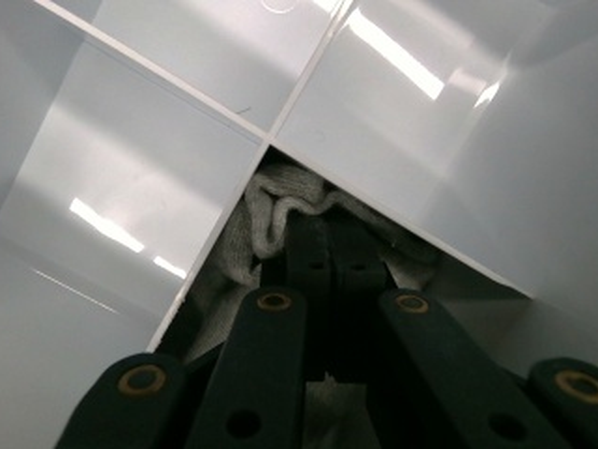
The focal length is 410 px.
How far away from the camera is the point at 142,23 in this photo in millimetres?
114

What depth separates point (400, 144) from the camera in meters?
0.13

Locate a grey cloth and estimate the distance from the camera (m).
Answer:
(264, 219), 0.098 m

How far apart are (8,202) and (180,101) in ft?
0.20

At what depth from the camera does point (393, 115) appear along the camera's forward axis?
12.4cm

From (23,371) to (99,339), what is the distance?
0.02m

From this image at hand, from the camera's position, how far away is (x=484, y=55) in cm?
12.3

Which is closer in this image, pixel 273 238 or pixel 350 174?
pixel 273 238

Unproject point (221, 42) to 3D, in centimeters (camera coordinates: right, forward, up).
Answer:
(-2.2, 11.6, 5.3)

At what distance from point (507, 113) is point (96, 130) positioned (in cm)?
12.2

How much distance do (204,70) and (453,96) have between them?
7.5 centimetres

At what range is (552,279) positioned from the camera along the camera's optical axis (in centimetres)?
7.8

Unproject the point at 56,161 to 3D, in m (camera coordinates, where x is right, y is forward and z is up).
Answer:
(-0.073, 0.119, 0.019)

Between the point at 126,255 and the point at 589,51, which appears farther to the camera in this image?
the point at 126,255

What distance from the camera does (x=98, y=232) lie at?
0.12 metres

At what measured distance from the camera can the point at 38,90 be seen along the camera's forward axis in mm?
107

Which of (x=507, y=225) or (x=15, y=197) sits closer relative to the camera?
(x=507, y=225)

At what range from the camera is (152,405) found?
4.6cm
